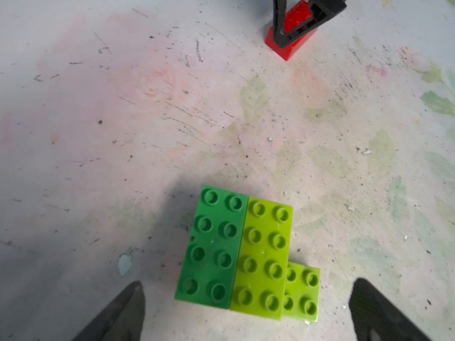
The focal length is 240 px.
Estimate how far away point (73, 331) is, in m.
0.150
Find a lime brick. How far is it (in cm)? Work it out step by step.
Position in the image: (261, 266)
Edges: (239, 254), (287, 262)
Apparent span = √((287 − 239)² + (262 − 254)²) = 49 px
Real span ≈ 3.0 cm
Depth = focal length × real span / apparent span = 240 × 3.0 / 49 = 14.7 cm
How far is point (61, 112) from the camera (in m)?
0.194
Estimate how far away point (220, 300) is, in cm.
13.7
